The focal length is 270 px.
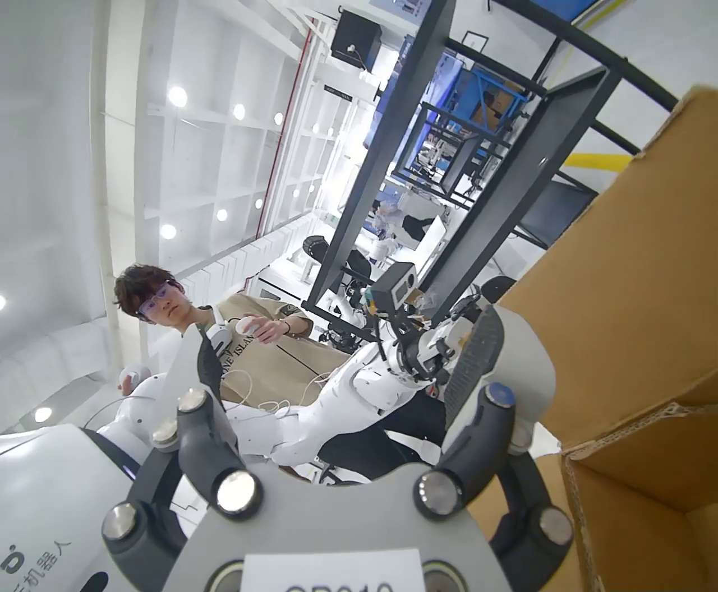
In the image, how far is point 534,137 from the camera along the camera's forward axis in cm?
62.6

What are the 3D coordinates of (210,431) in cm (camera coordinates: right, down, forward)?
(-3.7, 3.6, 7.0)

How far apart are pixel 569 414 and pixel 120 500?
46.2 cm

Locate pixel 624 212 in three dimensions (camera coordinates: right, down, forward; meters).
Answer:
(0.166, -0.049, 0.154)

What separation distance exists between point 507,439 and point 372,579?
0.142 ft

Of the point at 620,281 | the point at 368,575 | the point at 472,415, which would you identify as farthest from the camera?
the point at 620,281

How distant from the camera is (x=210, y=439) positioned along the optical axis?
0.07 meters

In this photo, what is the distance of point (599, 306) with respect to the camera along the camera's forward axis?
17.2cm

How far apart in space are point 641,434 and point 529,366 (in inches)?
7.64

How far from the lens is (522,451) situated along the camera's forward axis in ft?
0.24

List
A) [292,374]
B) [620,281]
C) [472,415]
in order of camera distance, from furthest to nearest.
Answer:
[292,374] → [620,281] → [472,415]

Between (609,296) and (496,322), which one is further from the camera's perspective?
(609,296)

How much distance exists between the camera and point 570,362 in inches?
7.52

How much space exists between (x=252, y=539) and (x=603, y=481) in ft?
0.95

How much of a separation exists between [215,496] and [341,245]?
2.129ft

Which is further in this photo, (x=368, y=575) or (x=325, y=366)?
(x=325, y=366)

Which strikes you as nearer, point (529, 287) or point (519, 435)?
point (519, 435)

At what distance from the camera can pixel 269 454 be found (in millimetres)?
510

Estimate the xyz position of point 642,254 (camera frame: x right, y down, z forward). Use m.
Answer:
(0.174, -0.023, 0.151)

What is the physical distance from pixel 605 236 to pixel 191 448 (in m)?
0.23

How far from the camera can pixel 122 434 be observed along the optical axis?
0.38m

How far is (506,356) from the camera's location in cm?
7.9

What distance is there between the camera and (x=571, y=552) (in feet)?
0.54
